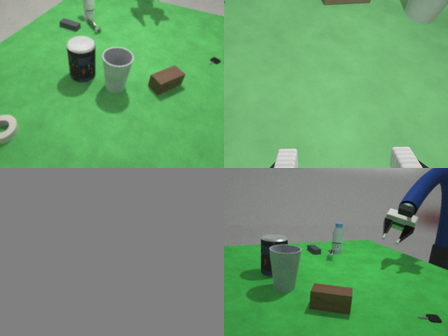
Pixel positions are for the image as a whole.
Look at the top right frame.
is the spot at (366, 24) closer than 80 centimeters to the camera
Yes.

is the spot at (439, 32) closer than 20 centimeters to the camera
No.

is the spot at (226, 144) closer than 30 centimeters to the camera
Yes.

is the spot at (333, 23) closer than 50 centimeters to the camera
Yes.

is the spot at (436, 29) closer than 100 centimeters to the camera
Yes.

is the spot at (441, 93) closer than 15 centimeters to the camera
No.

